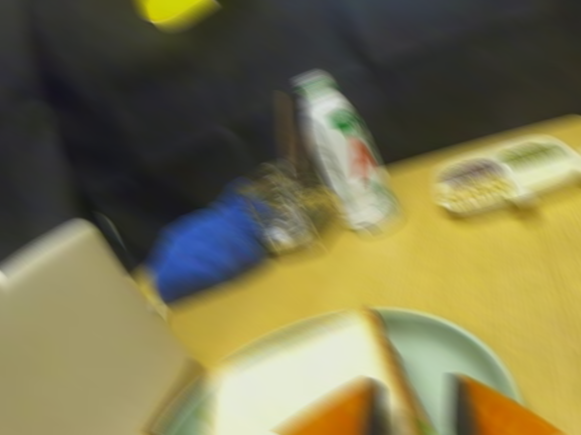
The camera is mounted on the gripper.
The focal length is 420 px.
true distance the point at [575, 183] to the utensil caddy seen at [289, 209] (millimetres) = 328
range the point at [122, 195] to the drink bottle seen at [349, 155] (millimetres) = 763
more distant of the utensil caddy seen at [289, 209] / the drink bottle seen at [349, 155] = utensil caddy
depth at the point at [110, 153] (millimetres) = 972
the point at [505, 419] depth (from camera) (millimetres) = 96
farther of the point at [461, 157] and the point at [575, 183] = point at [461, 157]
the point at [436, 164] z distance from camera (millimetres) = 602
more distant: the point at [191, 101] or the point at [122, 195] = point at [122, 195]
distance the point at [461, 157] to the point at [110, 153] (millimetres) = 821
